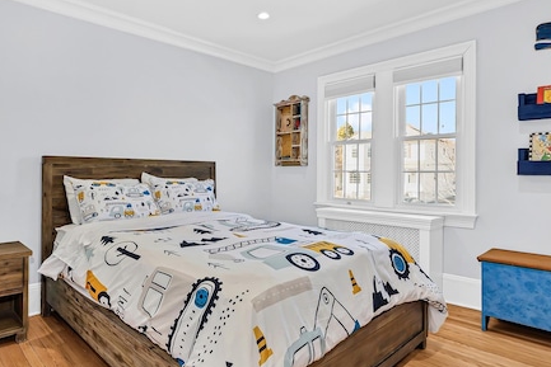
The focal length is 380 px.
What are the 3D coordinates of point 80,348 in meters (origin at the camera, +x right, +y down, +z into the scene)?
(-1.25, 1.06, 2.34)

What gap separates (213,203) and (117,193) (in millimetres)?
912

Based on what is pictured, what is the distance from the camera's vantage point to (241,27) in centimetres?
365

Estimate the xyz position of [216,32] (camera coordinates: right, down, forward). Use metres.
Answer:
(-0.60, -1.52, 3.75)

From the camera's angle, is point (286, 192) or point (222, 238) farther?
point (286, 192)

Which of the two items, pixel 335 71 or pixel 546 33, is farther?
pixel 335 71

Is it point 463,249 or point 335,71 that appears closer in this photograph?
point 463,249

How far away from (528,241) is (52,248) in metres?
3.67

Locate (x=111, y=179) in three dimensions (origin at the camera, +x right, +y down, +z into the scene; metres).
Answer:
(-1.44, -0.03, 3.19)

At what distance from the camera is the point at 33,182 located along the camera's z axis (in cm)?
281

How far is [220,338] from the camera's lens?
1408 mm

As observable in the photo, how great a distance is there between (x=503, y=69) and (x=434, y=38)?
65 cm

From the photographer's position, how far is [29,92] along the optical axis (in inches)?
109

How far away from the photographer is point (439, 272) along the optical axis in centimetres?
348

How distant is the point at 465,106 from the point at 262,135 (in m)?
2.26

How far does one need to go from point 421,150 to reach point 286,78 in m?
1.90

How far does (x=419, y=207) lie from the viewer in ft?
12.1

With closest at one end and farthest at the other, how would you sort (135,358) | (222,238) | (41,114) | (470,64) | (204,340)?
(204,340) → (135,358) → (222,238) → (41,114) → (470,64)

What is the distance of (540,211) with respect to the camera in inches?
121

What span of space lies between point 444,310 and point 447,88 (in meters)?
1.98

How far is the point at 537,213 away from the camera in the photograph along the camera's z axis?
10.1 ft

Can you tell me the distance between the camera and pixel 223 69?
429 centimetres

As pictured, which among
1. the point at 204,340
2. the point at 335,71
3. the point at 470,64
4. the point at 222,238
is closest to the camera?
the point at 204,340
